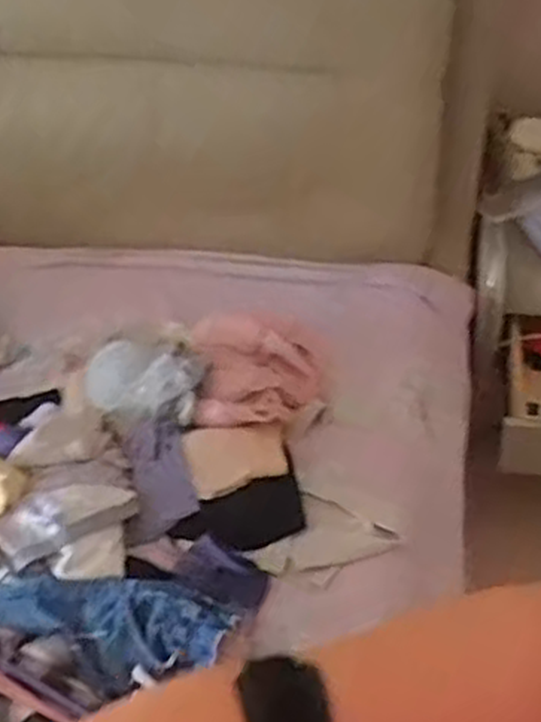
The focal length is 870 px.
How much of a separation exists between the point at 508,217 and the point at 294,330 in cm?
45.0

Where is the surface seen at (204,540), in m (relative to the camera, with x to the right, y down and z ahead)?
(-0.079, 0.226, 1.092)

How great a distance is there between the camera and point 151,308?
1597 mm

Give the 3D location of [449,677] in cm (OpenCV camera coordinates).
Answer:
(8.0, 14.0, 37.4)

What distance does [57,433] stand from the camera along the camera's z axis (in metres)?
1.16

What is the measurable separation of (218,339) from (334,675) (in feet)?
3.22

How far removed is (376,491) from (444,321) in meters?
0.43

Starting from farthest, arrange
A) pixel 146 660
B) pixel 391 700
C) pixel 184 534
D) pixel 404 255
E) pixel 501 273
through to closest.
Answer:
1. pixel 404 255
2. pixel 501 273
3. pixel 184 534
4. pixel 146 660
5. pixel 391 700

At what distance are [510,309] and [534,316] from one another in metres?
0.05

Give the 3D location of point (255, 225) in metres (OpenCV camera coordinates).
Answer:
(-0.024, -0.260, 1.692)

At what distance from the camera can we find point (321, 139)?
1.51m

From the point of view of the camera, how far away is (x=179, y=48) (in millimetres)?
1332

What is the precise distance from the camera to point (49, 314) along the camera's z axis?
5.405ft

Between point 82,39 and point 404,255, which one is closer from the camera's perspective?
point 82,39

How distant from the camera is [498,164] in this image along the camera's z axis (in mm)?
1645

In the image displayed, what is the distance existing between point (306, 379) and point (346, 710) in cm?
92.2

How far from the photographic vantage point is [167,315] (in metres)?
1.59

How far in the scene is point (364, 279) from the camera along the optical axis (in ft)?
4.89

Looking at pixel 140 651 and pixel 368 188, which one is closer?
pixel 140 651

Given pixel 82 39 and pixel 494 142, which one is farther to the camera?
pixel 494 142

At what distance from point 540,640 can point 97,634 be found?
74.7cm

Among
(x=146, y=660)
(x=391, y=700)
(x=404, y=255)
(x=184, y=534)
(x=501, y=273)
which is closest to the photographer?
(x=391, y=700)

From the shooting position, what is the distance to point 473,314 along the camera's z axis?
160.0cm
